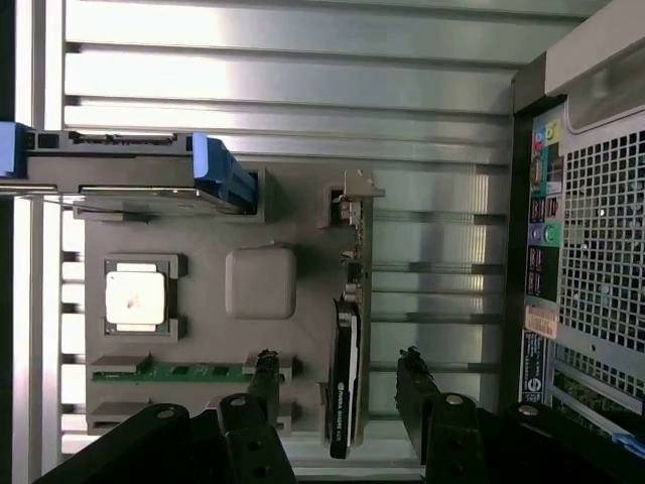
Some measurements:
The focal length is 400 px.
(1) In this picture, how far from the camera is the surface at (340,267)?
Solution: Its depth is about 30.5 cm.
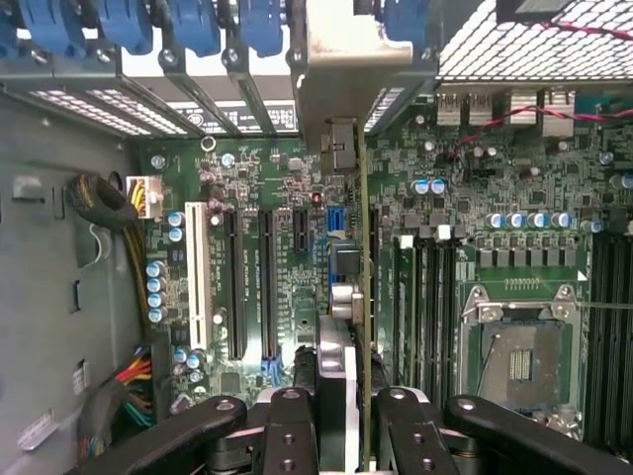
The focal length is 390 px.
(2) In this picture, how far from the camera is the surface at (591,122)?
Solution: Its depth is about 23.1 cm.
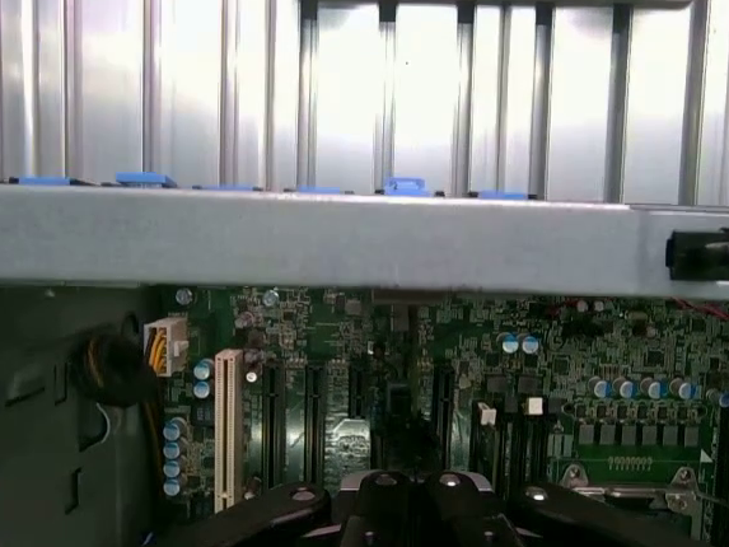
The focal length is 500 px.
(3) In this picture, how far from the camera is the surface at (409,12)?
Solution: Its depth is about 25.1 cm.
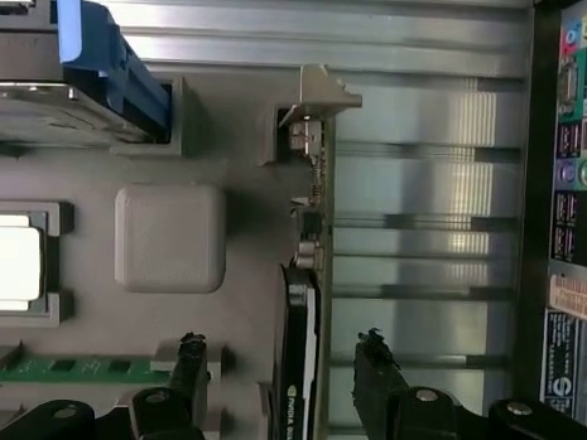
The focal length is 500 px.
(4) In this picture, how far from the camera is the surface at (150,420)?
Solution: Its depth is about 9.5 cm.
